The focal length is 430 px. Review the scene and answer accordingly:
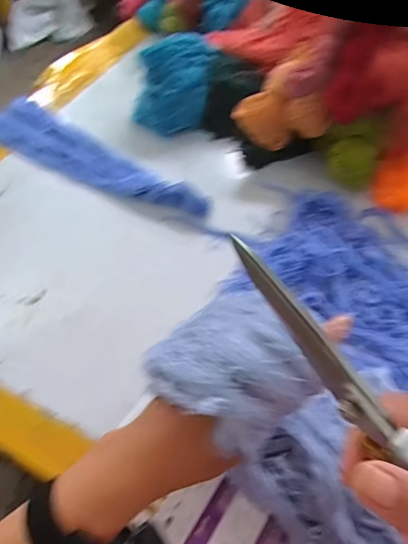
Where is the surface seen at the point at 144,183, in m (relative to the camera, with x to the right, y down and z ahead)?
(-0.082, -0.121, 0.594)

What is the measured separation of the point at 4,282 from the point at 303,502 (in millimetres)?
414

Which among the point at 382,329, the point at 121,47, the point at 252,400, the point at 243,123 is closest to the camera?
the point at 252,400

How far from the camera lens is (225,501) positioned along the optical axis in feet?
1.218

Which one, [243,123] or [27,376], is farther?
[243,123]

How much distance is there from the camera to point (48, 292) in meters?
0.524

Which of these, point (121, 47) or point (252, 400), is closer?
point (252, 400)

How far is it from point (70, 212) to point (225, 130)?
0.276 metres

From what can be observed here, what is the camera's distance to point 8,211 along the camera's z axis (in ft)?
1.985

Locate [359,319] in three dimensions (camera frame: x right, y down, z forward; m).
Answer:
(0.166, 0.051, 0.461)

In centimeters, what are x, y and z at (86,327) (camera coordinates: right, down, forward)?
(-13.2, 6.3, 48.9)

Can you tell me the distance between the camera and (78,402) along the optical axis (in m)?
0.442

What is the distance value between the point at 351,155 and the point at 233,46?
27.8 cm

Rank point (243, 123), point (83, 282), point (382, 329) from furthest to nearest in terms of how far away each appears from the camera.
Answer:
point (243, 123) → point (83, 282) → point (382, 329)

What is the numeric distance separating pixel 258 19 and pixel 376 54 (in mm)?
266

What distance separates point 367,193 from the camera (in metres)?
0.591

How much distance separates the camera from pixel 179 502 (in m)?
0.374

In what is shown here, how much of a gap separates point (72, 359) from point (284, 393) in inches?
11.15

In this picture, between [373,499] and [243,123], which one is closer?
[373,499]

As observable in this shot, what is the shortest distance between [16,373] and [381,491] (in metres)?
0.397

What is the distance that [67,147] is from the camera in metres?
0.672

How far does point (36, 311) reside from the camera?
1.666 feet

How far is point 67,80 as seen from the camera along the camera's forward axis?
82.7 cm
